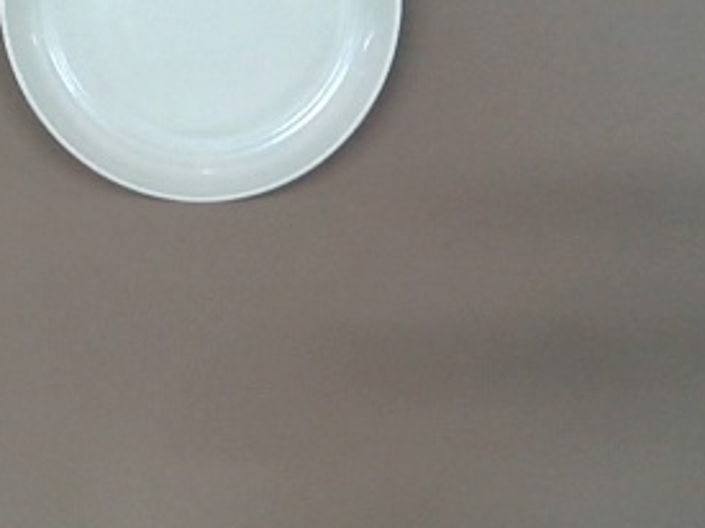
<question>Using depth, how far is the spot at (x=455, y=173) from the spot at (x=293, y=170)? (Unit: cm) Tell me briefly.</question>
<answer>Measured point to point, the spot at (x=455, y=173) and the spot at (x=293, y=170) are 9.2 centimeters apart.</answer>
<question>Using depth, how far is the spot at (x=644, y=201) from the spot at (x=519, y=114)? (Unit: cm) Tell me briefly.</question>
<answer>Measured point to point, the spot at (x=644, y=201) and the spot at (x=519, y=114) are 8.8 centimeters apart.</answer>
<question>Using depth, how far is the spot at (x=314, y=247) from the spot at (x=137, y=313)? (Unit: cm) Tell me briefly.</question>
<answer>Measured point to point, the spot at (x=314, y=247) and the spot at (x=137, y=313) are 10.7 centimeters apart.</answer>
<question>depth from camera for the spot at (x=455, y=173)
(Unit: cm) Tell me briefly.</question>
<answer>From where the picture was taken, the spot at (x=455, y=173) is about 54.8 centimeters away.</answer>
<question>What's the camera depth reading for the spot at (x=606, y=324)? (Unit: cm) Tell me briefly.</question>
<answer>In this image, the depth of the spot at (x=606, y=324) is roughly 58.7 centimeters.</answer>
